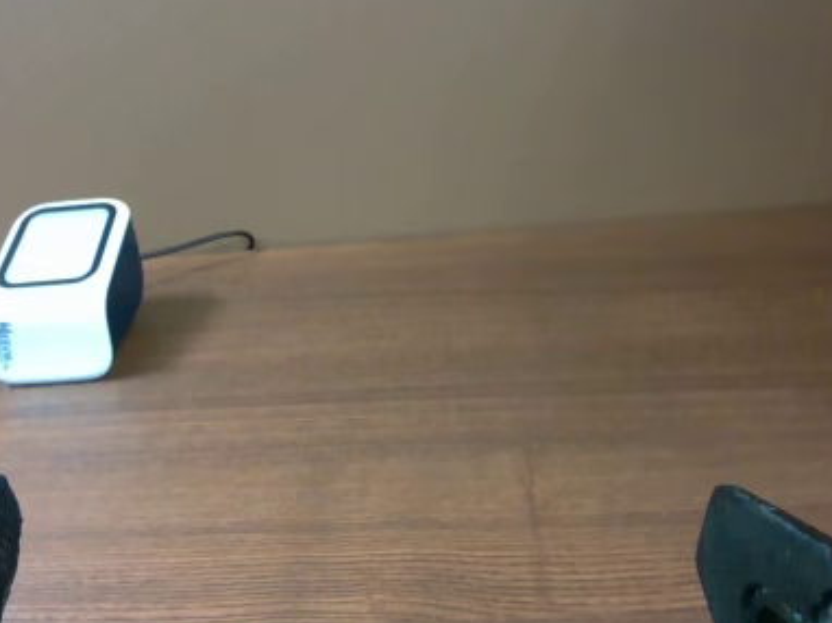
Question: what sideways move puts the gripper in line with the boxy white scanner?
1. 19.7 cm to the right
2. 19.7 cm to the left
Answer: 2

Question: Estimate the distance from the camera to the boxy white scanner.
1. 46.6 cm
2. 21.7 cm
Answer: 1

